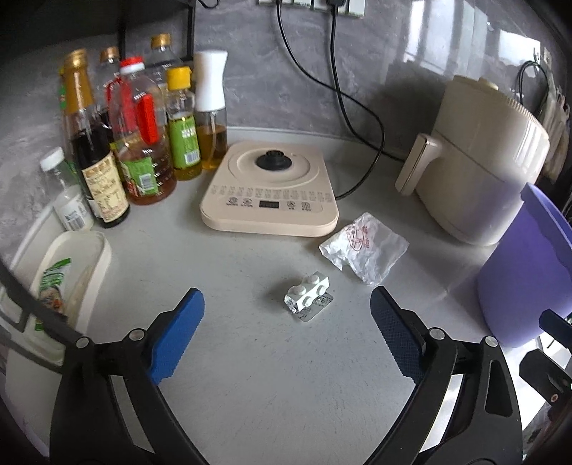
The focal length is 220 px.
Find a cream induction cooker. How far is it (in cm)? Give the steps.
Pixel: (267, 187)
Edge pixels: (210, 184), (333, 192)
Span in the image = sqrt((333 - 210)^2 + (192 - 184)^2) = 123 px
True span ≈ 16.7 cm
Depth = focal length * true span / span in the image = 220 * 16.7 / 123 = 29.9 cm
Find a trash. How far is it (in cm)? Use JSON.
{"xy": [366, 244], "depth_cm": 25.5}
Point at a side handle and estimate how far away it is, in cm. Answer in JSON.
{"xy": [425, 149], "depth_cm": 26.0}
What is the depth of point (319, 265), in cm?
23.7
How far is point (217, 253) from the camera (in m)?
0.236
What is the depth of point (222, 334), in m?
0.172
